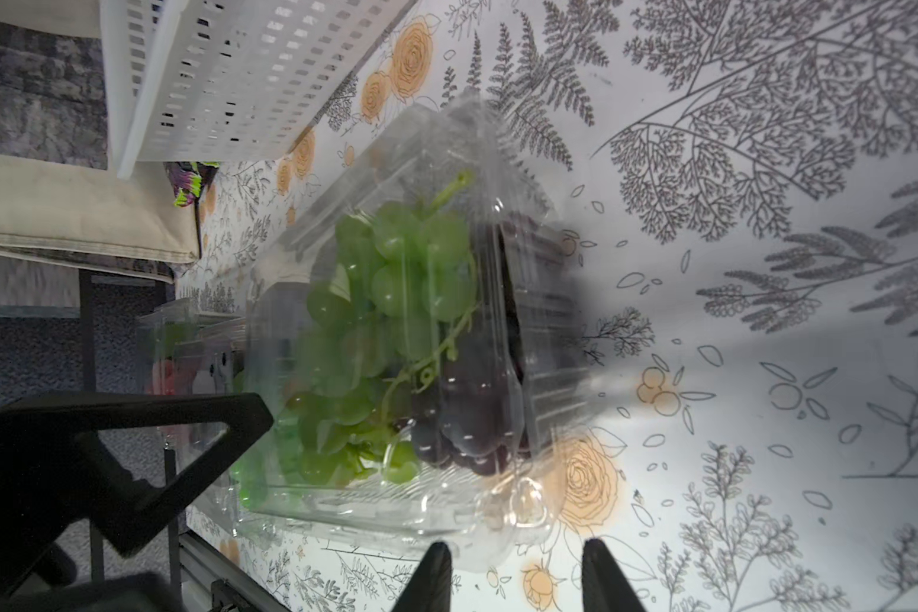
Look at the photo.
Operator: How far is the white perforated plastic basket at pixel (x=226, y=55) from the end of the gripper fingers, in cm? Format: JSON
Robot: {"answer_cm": 27.5}
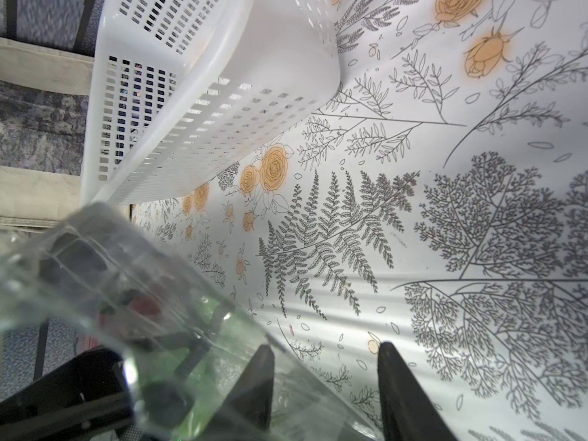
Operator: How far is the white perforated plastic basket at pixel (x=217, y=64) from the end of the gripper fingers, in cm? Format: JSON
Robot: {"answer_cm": 11.2}
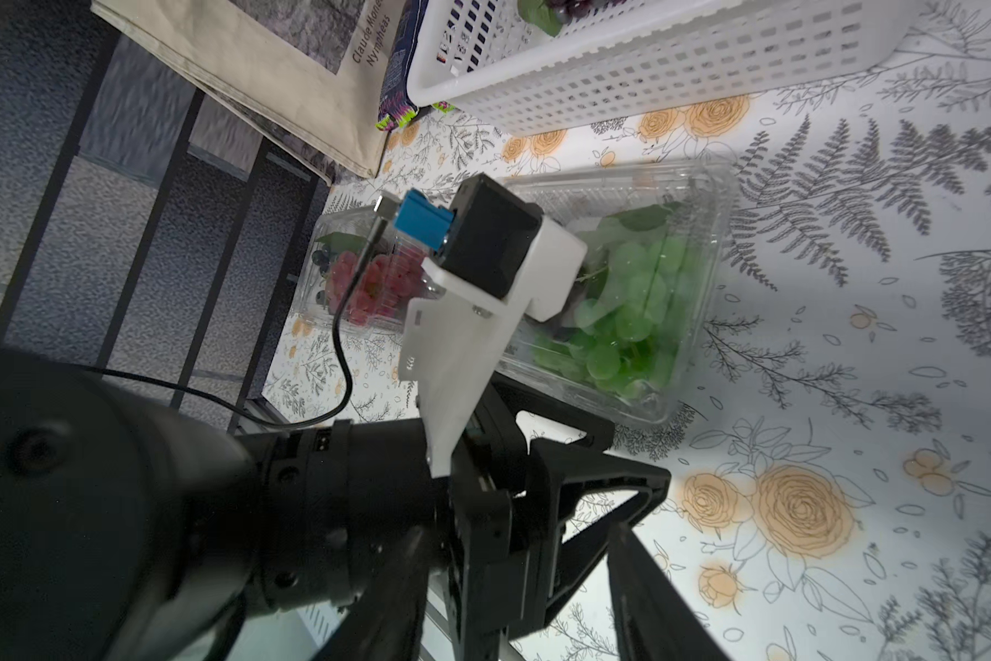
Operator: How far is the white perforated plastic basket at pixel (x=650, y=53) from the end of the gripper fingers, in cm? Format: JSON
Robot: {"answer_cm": 25.4}
